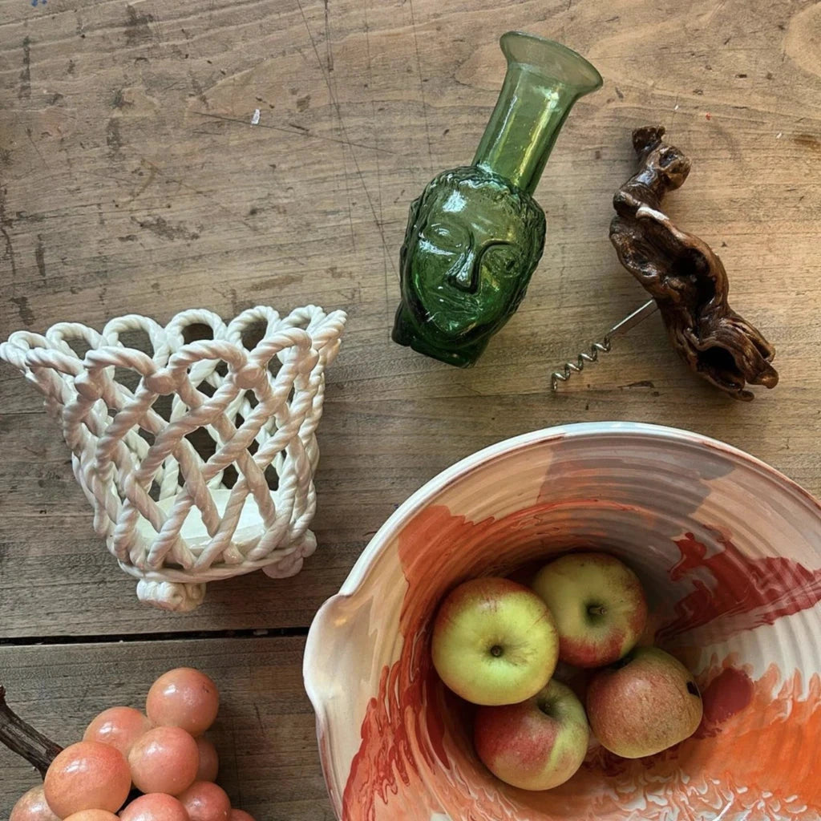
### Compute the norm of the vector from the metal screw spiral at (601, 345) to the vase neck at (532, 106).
138 mm

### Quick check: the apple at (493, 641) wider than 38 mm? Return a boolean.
True

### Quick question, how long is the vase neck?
76 mm

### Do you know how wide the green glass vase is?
67 mm

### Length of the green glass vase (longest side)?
181 mm

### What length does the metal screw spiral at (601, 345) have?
76 mm

